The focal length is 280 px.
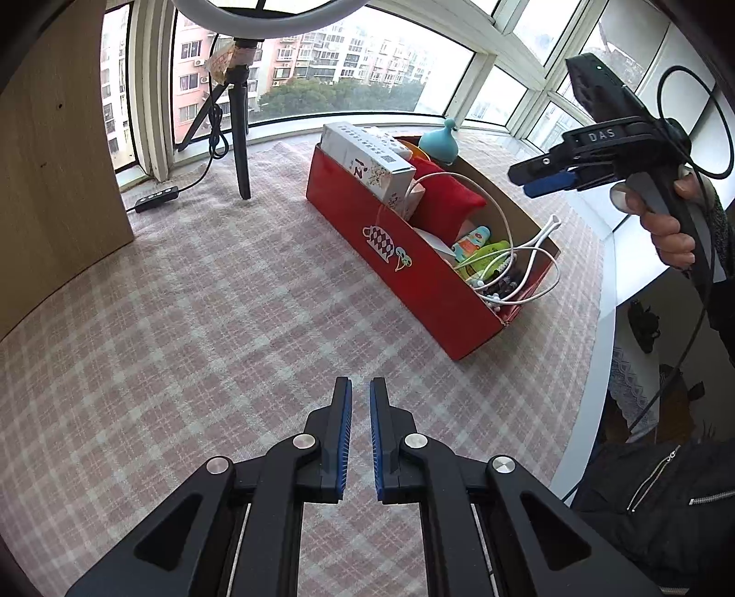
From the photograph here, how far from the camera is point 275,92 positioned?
39.2cm

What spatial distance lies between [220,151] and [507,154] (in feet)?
3.216

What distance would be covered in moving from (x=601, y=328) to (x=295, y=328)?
614mm

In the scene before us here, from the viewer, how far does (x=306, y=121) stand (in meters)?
0.487

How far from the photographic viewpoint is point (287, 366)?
24.7 centimetres

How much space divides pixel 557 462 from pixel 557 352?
0.568 feet

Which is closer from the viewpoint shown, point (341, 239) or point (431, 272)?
point (431, 272)

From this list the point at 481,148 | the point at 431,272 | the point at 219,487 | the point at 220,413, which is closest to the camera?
the point at 219,487

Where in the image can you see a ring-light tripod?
[239,138]

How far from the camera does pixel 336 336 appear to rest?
0.279 meters

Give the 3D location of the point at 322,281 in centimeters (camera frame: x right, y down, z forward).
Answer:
(-4.5, -3.4, 30.8)

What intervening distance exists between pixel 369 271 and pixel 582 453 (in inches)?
16.16

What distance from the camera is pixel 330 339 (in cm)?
27.5

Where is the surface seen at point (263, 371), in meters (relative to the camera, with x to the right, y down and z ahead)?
(-0.089, 0.054, 0.240)

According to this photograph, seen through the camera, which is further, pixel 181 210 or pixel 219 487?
pixel 181 210

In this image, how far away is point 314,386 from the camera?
0.807 feet

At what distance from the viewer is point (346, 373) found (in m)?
0.262

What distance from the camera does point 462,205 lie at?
31.7cm

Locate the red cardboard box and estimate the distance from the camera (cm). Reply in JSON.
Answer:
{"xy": [413, 271], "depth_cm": 28.3}
